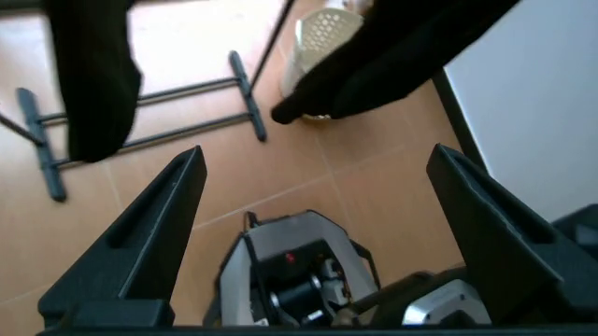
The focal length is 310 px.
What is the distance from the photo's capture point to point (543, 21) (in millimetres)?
1177

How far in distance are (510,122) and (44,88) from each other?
1.92 m

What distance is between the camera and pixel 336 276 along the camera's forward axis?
1.14 m

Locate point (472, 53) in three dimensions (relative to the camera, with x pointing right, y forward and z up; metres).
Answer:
(0.864, 1.462, 0.560)

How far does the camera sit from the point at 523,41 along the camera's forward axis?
1254mm

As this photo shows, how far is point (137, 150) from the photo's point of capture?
1127 mm

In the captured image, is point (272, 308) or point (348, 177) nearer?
point (272, 308)

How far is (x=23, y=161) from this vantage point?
3.318 ft

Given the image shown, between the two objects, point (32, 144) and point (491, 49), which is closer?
point (32, 144)

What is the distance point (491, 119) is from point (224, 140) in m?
1.27

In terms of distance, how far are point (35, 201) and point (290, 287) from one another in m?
0.90

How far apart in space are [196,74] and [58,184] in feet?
2.09

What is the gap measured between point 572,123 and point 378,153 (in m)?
0.76

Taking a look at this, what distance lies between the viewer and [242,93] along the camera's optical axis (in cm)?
130.0

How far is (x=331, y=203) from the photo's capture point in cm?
133.7

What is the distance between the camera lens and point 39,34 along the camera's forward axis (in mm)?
1100

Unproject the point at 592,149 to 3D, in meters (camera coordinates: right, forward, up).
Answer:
(1.162, 1.167, 0.073)

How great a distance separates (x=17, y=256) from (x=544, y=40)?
204.5 cm

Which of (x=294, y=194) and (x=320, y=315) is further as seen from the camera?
(x=294, y=194)

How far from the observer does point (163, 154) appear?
3.787 feet

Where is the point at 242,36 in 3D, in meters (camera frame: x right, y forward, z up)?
(-0.234, 1.364, 0.593)
